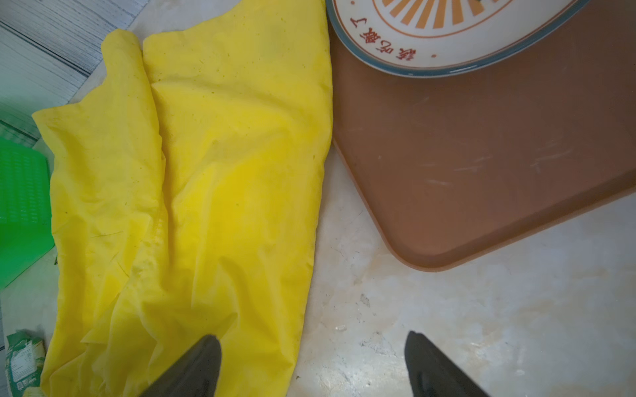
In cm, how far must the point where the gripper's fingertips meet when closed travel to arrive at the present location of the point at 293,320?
12.2

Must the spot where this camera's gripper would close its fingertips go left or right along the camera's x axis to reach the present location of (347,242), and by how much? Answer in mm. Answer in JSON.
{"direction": "right", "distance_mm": 30}

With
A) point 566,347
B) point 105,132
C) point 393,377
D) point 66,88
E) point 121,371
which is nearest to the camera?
point 566,347

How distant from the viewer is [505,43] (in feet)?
0.487

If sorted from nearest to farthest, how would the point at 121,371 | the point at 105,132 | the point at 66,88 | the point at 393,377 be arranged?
the point at 393,377, the point at 121,371, the point at 105,132, the point at 66,88

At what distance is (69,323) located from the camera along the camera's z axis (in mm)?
294

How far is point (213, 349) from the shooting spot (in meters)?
0.086

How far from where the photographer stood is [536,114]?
0.152 metres

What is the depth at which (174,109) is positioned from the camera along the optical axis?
28.6 centimetres

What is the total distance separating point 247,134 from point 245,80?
0.194ft

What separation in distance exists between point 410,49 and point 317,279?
0.199 meters

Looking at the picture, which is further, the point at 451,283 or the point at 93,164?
the point at 93,164

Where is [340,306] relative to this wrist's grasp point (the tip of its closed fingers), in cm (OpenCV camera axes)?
(2.4, 3.5, 10.9)

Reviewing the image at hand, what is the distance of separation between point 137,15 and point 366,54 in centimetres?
39.3

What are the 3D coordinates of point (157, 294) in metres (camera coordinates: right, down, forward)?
(-0.167, 0.086, 0.237)

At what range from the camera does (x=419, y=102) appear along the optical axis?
0.601 feet

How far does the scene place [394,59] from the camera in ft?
0.572

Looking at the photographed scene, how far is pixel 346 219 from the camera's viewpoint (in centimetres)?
20.4

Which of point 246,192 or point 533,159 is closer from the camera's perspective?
point 533,159

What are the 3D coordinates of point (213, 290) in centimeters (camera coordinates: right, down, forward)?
(-10.3, 7.9, 22.8)

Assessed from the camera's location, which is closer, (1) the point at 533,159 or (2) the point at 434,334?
(1) the point at 533,159

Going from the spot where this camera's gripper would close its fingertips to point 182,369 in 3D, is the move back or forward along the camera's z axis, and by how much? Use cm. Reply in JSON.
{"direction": "back", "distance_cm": 2.5}

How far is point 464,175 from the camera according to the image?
168 millimetres

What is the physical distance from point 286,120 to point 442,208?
0.156m

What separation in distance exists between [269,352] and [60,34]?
0.553 meters

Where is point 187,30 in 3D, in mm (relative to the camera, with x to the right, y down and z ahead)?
(-166, -217, 293)

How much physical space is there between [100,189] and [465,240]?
449mm
